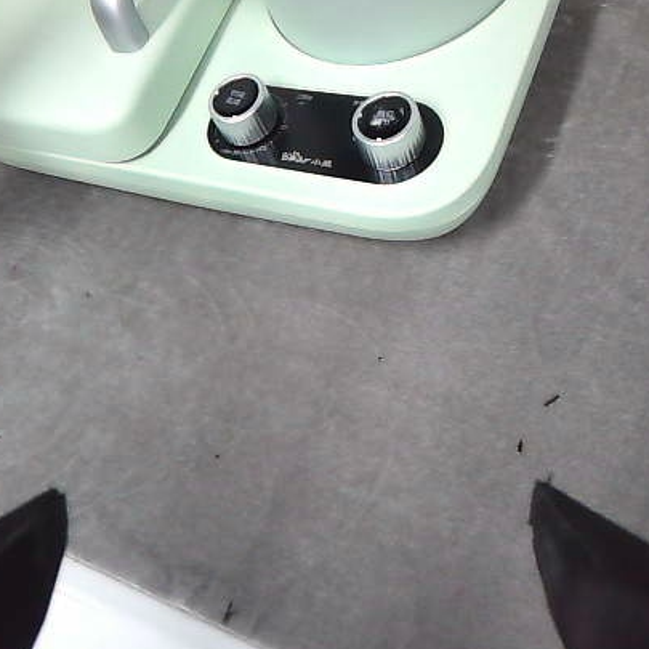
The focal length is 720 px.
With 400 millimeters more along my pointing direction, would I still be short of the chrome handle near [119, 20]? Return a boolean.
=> false
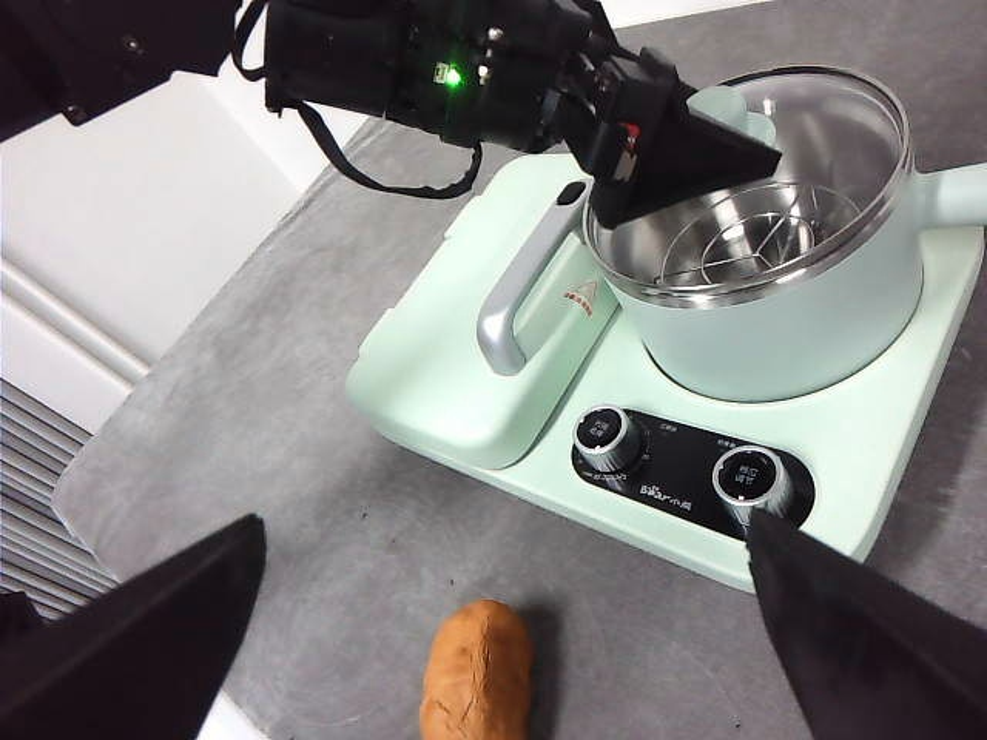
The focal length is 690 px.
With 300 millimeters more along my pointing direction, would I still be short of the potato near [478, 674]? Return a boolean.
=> false
